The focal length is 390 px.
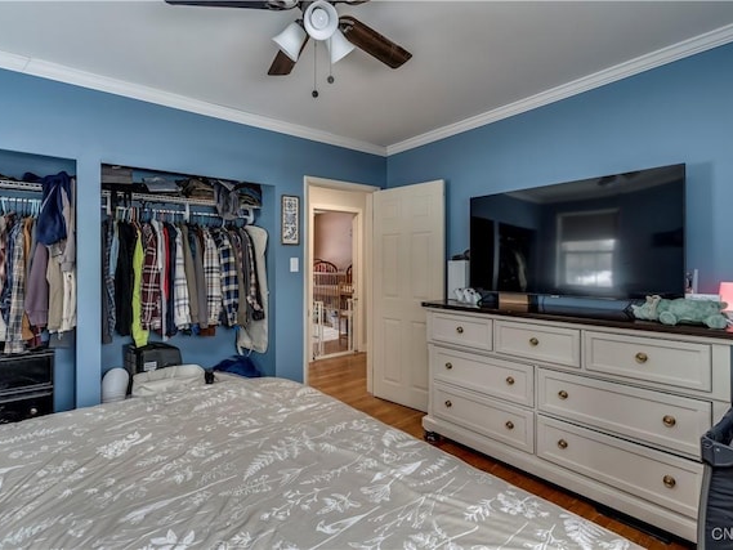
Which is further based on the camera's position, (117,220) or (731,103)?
(117,220)

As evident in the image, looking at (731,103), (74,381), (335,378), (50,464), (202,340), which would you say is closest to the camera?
(50,464)

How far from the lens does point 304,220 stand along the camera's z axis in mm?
3465

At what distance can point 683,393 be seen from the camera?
6.07 feet

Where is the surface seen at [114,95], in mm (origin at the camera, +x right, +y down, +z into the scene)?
(-1637, -1160, 2493)

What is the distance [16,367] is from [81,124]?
1.53 m

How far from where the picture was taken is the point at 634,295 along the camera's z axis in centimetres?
223

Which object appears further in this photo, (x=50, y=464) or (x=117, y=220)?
(x=117, y=220)

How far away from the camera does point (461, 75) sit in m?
2.49

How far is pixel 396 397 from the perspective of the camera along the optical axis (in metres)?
3.72

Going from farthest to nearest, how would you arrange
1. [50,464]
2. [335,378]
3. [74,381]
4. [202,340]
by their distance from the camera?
[335,378] → [202,340] → [74,381] → [50,464]

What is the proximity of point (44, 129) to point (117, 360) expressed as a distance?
1.62 metres

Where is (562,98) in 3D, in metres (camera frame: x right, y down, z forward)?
(1.32, -1.20, 2.73)

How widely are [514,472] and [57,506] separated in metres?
2.37

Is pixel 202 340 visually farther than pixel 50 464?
Yes

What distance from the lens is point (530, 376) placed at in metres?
2.37

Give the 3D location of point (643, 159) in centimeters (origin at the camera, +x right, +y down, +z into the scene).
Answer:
(163, -69, 240)

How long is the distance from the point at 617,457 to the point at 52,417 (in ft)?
8.62

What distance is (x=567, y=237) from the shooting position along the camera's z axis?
2482 mm

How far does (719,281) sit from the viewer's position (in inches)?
83.9

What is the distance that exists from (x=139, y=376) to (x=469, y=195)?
9.41 ft

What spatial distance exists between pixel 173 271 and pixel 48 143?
3.41ft

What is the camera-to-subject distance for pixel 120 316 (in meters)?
2.59
